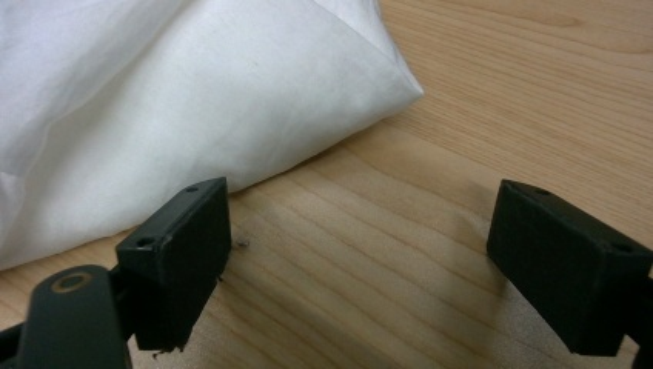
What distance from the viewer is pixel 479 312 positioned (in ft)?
0.311

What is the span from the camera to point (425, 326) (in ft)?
0.306

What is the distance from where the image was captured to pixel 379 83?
0.106 m

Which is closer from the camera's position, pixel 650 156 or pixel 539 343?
pixel 539 343

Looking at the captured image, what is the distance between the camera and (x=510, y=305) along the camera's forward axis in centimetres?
9.5

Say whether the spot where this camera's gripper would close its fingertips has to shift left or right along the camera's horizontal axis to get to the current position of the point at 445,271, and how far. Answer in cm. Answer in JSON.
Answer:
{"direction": "right", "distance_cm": 2.7}

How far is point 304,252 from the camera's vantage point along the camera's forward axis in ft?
0.340

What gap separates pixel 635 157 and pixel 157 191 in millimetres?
161

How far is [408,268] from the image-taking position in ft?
0.330

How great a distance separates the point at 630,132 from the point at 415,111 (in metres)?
0.079

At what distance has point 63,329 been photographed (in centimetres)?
4.8

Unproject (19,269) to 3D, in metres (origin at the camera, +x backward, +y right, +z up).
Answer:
(-0.105, -0.096, -0.027)

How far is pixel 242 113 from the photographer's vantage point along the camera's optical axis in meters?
0.101

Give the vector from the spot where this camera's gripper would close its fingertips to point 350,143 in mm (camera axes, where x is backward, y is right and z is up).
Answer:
(-10, 0, 21)

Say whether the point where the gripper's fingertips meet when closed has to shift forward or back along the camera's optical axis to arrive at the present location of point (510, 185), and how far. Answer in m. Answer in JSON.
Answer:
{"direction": "back", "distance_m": 0.030}

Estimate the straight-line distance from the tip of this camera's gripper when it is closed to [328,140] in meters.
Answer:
0.023

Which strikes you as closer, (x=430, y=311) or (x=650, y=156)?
(x=430, y=311)

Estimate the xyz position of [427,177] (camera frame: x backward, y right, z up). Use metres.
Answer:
(-0.115, 0.035, 0.002)

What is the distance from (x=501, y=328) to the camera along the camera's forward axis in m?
0.093

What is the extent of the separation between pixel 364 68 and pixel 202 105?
0.050m

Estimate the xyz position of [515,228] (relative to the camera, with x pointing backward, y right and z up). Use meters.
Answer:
(-0.079, 0.045, -0.011)

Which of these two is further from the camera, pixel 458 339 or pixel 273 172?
pixel 273 172

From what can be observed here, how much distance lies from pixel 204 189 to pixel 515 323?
92mm

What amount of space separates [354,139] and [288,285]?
5.7 centimetres

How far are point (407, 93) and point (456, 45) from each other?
57 millimetres
